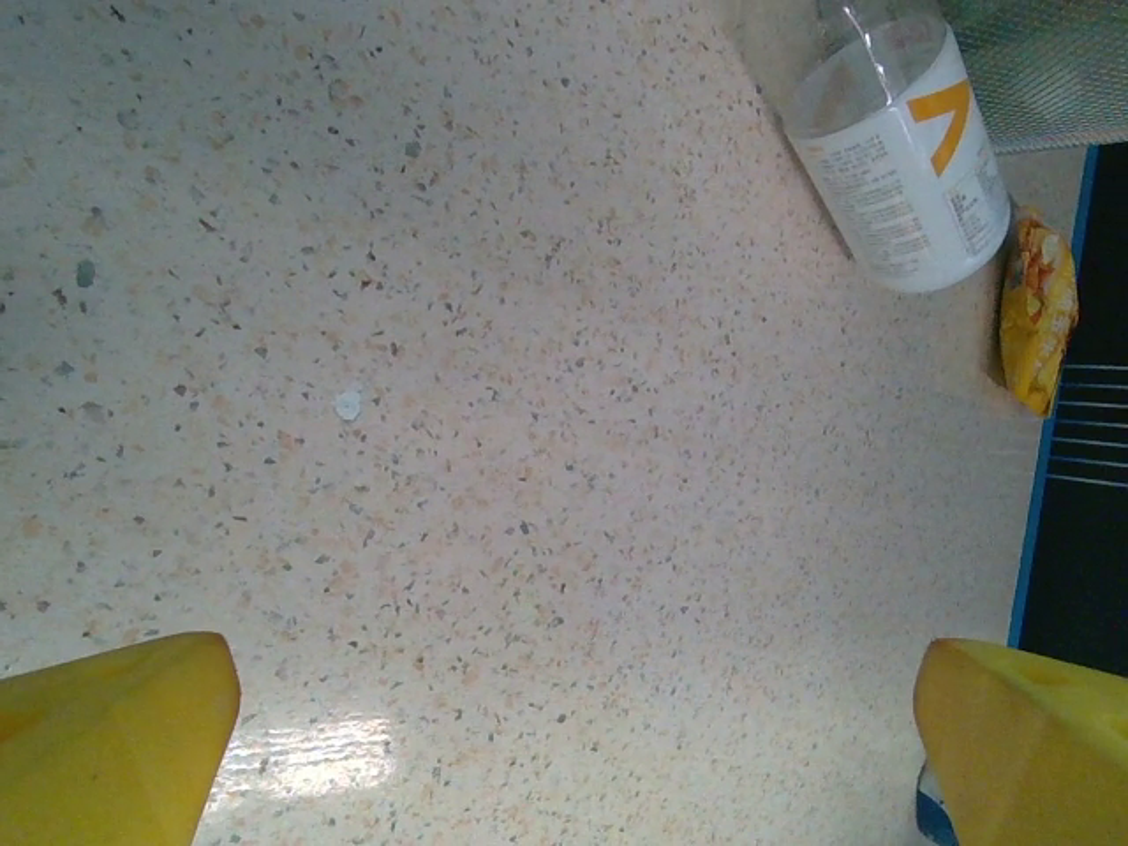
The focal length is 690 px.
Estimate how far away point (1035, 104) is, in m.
0.300
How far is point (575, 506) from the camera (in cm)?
23.7
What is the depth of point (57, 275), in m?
0.136
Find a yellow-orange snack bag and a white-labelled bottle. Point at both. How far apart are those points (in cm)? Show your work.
Yellow-orange snack bag: at (1035, 309), depth ≈ 48.4 cm
White-labelled bottle: at (901, 168), depth ≈ 26.6 cm
Offset in the image plane ≈ 20.5 cm
Depth offset = 48.4 - 26.6 = 21.8 cm
Straight-line distance = sqrt(offset in the image plane^2 + depth offset^2) = sqrt(20.5^2 + 21.8^2) = 29.9 cm
